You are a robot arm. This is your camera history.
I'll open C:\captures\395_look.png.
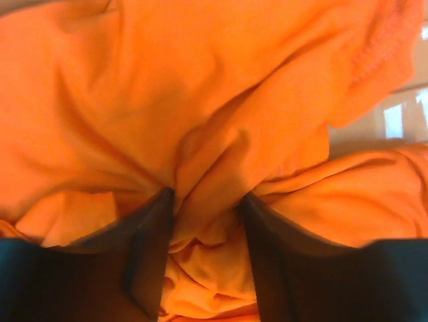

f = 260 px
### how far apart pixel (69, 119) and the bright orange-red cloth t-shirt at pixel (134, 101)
~0.031 metres

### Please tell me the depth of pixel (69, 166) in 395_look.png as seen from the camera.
~0.129 metres

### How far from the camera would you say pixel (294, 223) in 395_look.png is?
~0.094 metres

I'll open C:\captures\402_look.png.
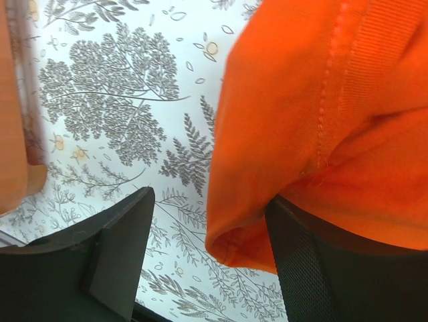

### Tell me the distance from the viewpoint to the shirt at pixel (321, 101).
~0.117 metres

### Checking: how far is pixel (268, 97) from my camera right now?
~0.116 metres

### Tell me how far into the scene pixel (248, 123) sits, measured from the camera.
~0.121 metres

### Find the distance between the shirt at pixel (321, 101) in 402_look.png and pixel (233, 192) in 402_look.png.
~0.059 metres

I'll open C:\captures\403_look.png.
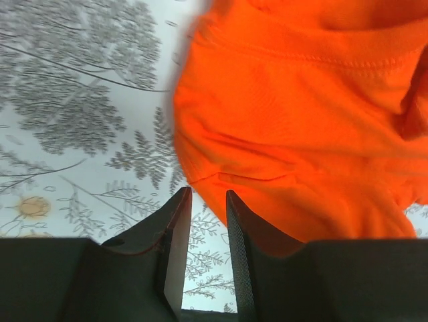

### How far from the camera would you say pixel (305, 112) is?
~0.167 metres

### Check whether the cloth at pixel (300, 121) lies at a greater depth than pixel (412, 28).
yep

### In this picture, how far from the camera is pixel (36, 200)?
~0.182 metres

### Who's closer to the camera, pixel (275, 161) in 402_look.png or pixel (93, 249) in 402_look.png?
pixel (93, 249) in 402_look.png

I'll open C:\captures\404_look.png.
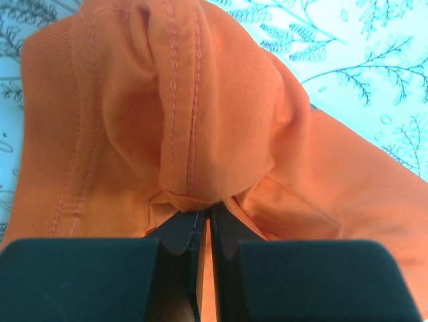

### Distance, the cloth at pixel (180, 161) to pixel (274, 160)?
~0.058 metres

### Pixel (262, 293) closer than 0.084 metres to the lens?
yep

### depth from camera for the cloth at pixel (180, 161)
~0.106 metres

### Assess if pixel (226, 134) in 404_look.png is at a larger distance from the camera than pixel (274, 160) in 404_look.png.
nope

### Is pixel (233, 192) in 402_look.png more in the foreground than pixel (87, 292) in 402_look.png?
nope

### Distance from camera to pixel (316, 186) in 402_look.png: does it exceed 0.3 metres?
nope

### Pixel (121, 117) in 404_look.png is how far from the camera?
~0.110 metres

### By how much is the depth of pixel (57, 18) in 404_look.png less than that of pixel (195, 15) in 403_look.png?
0.050 metres

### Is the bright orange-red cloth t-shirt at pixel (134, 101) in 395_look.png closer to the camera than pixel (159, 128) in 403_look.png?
yep

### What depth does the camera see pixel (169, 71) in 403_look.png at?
~0.155 metres

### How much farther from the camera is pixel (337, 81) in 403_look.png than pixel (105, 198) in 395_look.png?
0.028 metres

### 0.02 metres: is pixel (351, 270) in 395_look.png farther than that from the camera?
yep

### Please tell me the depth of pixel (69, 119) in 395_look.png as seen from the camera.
~0.122 metres

